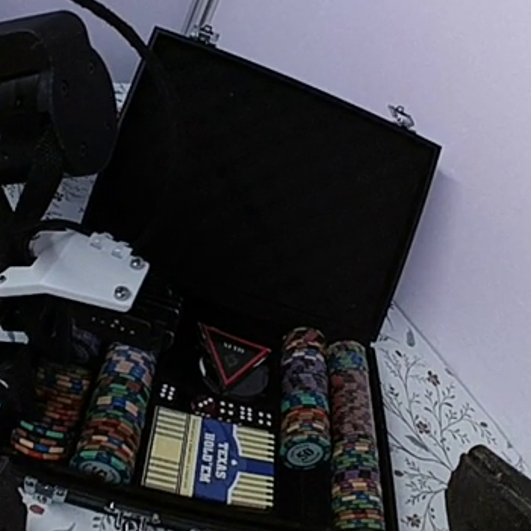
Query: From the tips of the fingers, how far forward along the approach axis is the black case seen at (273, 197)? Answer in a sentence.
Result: Counting only the direction the gripper points, the black case seen at (273, 197) is ahead of the jaw tips by 368 mm.
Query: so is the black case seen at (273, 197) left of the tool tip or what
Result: no
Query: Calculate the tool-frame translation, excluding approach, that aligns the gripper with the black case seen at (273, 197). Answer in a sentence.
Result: To line the gripper up with the black case seen at (273, 197) in its own frame, it should move 39 mm right and 90 mm down.
